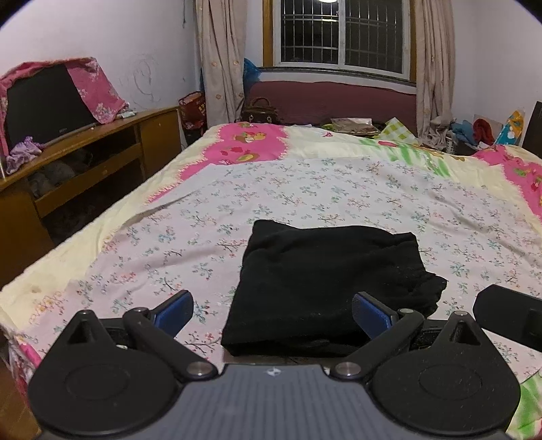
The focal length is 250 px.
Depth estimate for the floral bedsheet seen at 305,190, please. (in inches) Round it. 24
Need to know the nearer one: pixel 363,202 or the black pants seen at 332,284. black pants seen at 332,284
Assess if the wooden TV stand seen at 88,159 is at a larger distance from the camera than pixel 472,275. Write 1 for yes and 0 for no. 1
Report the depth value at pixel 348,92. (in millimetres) 1808
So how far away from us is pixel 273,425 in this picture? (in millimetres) 41
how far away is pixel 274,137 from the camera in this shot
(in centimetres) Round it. 93
